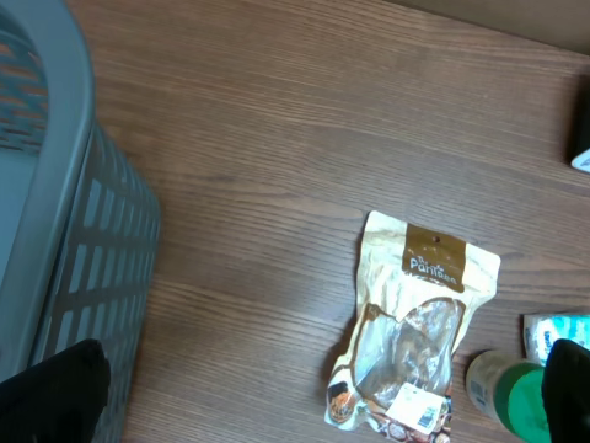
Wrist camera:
**Give me the range from the camera to the spot at 304,116. [mm] No need to be exact.**
454 millimetres

**Now find how far the spot at 256,300 is from the spot at 434,95. [mm] No need to be exact.**
310 millimetres

**What is the distance between the camera and the spot at 106,108 (mm)? No need to be exact.**
450 millimetres

**Tell me how far into the scene the spot at 240,177 sits, measured from the camera. [mm] No need to be exact.**
443 millimetres

**How far would I have to move to get from the spot at 210,144 to the spot at 106,108 in a straight line (mm)? No need to be exact.**
124 millimetres

